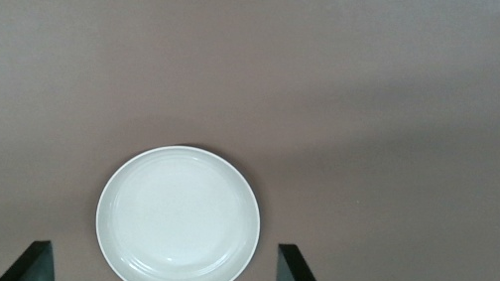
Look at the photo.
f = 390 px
Prompt: How far does the camera sit from the plate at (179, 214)? Round it. Write numbers in words.
Response: Forty-eight centimetres

